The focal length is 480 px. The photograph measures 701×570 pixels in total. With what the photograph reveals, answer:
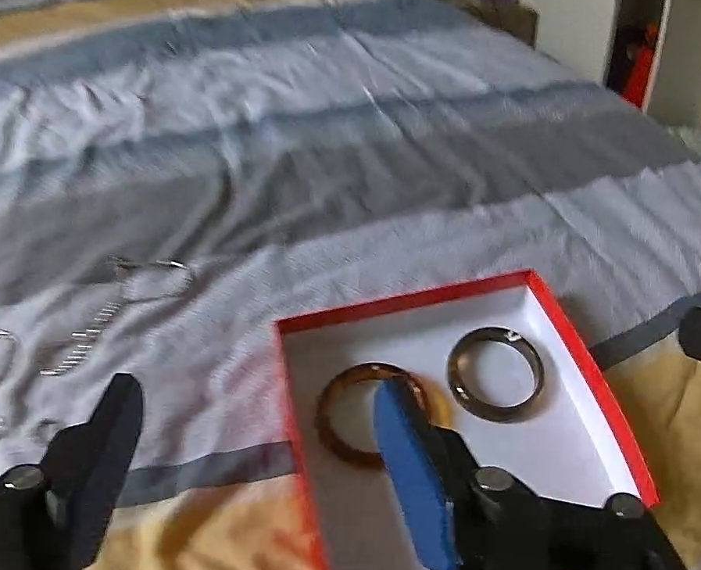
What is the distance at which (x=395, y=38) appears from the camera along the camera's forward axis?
874mm

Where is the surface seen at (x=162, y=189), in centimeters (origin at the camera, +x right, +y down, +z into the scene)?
(-19.8, -10.1, 47.5)

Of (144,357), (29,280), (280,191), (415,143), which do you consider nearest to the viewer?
(144,357)

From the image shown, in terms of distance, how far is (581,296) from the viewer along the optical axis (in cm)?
39.2

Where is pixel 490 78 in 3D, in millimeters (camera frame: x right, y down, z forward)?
(243, -331, 722)

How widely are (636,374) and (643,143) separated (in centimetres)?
41.7

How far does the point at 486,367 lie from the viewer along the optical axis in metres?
0.343

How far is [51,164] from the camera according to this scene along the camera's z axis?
50.7 cm

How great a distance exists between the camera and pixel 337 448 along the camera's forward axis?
28.9cm

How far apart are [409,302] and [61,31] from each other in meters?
1.192

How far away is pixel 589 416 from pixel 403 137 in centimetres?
38.8

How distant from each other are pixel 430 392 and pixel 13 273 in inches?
15.00

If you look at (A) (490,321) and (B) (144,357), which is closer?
(B) (144,357)

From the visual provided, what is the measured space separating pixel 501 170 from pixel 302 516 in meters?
0.419

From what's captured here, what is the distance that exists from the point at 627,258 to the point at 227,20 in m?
0.969

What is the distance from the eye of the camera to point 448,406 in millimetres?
321

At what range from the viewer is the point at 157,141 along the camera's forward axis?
550mm

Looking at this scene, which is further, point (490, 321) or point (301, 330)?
point (490, 321)

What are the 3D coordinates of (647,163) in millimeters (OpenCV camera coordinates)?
(411, -153, 549)

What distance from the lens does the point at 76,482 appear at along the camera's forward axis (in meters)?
0.068

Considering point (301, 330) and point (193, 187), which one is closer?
point (301, 330)

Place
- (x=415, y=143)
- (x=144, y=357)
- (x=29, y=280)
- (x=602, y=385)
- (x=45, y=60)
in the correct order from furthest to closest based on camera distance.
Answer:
(x=45, y=60) > (x=415, y=143) > (x=29, y=280) > (x=144, y=357) > (x=602, y=385)

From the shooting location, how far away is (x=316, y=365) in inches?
13.08
